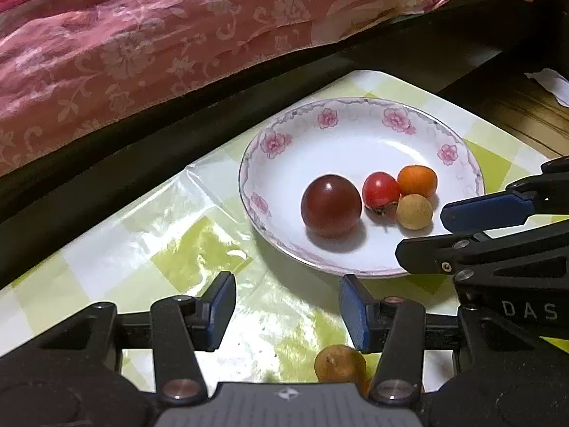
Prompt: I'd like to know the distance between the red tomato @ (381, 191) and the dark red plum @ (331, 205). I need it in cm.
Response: 4

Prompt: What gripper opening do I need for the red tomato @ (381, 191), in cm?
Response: 3

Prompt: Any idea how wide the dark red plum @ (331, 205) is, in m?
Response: 0.04

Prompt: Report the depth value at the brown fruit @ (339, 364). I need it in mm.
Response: 176

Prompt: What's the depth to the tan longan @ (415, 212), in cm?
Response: 24

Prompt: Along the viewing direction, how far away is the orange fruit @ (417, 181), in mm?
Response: 249

